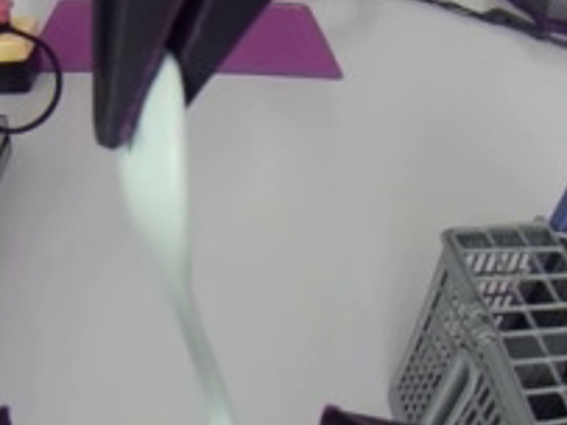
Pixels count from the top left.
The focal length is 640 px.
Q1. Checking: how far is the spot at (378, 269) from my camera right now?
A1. 17.6 inches

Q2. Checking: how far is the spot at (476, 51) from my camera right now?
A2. 33.0 inches

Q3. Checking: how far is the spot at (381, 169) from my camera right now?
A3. 21.8 inches

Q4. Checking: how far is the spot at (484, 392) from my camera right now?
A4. 9.7 inches

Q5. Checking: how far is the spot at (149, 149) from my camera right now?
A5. 3.6 inches

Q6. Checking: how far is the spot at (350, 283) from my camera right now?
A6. 17.0 inches

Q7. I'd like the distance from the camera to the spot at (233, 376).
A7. 14.1 inches

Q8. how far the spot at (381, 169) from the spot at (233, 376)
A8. 10.4 inches

